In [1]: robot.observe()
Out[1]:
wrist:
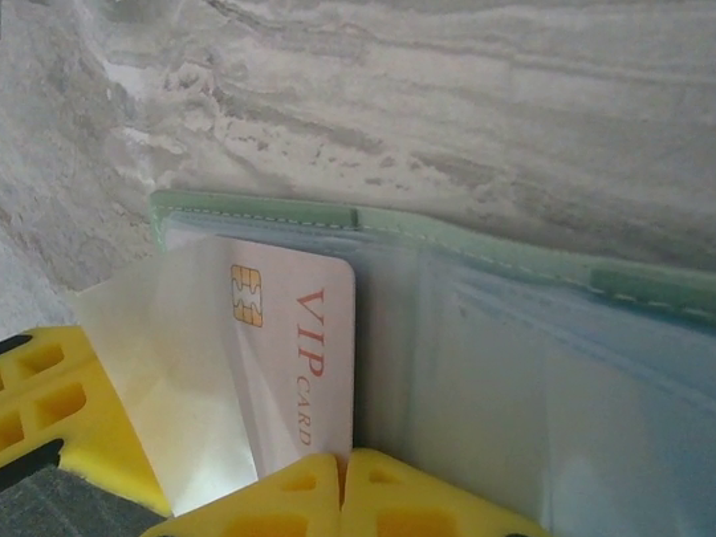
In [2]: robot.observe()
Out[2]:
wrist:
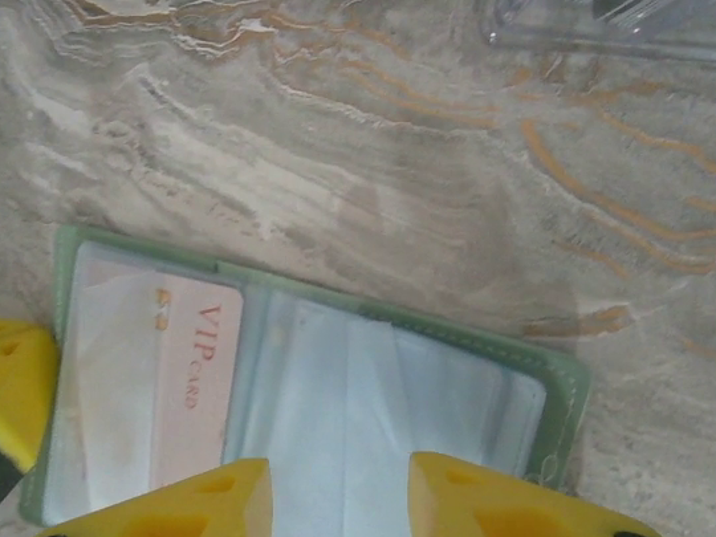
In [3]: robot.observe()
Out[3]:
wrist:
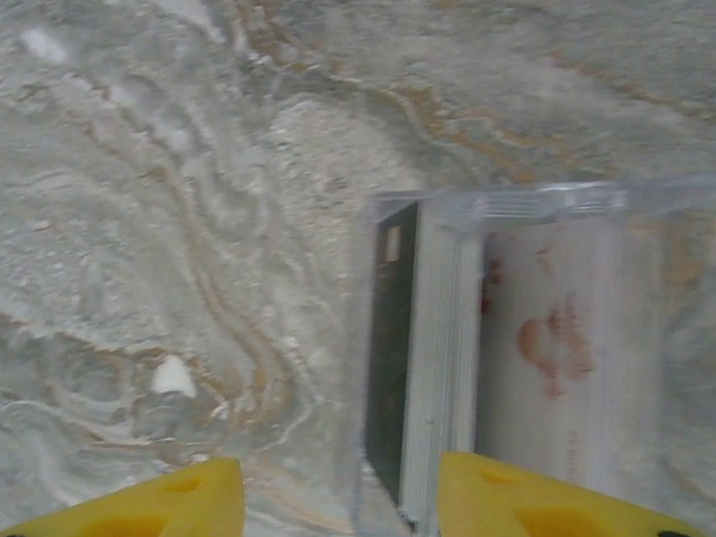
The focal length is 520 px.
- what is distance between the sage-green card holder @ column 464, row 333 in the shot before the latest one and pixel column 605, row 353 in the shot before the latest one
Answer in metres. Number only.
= 0.033
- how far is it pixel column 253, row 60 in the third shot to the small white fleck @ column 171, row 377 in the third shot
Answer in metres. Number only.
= 0.142
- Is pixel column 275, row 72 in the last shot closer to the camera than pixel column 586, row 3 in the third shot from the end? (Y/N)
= N
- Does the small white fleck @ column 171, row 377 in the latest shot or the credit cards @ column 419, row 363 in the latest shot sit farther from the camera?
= small white fleck
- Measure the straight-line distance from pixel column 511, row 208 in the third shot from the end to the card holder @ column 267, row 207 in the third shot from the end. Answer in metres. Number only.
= 0.051
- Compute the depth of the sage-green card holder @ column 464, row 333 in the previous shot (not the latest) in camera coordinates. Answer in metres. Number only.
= 0.133
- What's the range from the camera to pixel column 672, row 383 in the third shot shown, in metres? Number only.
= 0.173
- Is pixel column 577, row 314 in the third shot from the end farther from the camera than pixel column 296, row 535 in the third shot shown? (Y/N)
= N
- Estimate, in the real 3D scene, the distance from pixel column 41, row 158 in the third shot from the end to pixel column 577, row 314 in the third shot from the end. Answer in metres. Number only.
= 0.174
